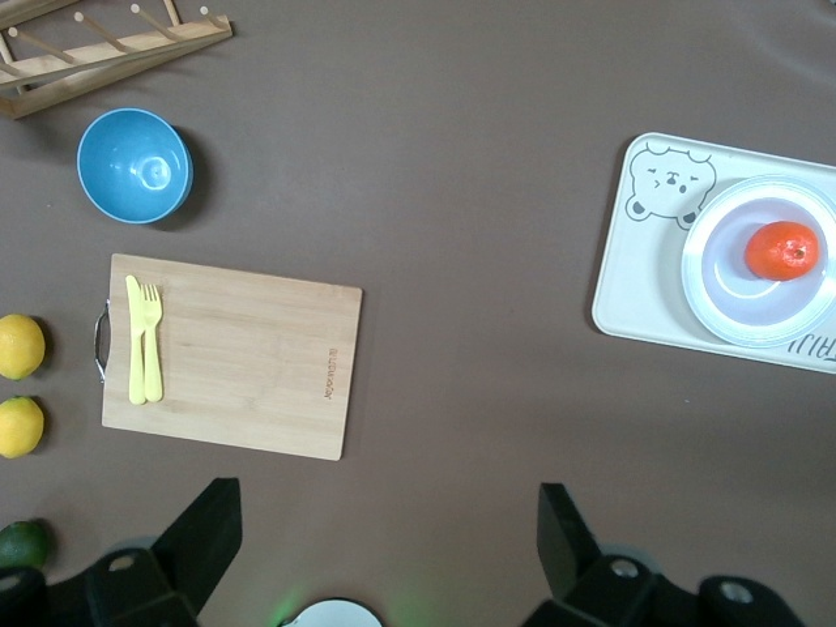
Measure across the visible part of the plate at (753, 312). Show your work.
Physical size ≈ 22.5 cm
Opposite edges: (758, 176), (758, 346)
Size in the image = 346 - 176 = 170 px
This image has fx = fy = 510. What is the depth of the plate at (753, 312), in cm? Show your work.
Distance from the camera = focal length * physical size / size in the image = 510 * 22.5 / 170 = 67.5 cm
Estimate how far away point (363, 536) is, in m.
0.72
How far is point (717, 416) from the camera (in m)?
0.70
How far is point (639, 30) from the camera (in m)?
0.64
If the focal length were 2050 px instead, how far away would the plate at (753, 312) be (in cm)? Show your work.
Distance from the camera = focal length * physical size / size in the image = 2050 * 22.5 / 170 = 271.3 cm
